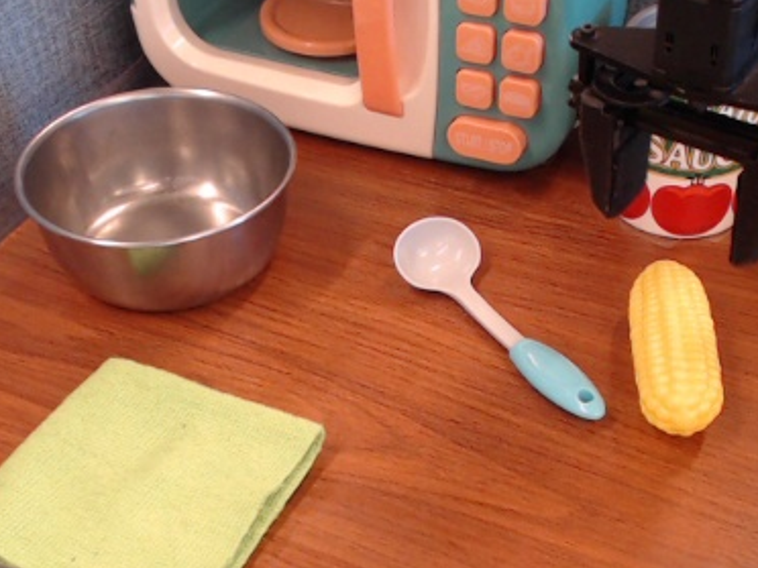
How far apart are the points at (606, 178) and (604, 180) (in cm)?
0.2
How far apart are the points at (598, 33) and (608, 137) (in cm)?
3.6
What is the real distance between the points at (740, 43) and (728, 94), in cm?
1.7
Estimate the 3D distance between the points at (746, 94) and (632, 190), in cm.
7.8
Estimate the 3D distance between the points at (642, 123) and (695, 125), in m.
0.022
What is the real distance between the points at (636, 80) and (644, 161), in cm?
3.7
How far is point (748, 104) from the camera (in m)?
0.405
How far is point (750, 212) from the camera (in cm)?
42.7
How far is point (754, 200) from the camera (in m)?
0.422
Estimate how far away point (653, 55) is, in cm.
42.8
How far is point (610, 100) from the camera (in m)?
0.442
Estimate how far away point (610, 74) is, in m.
0.442
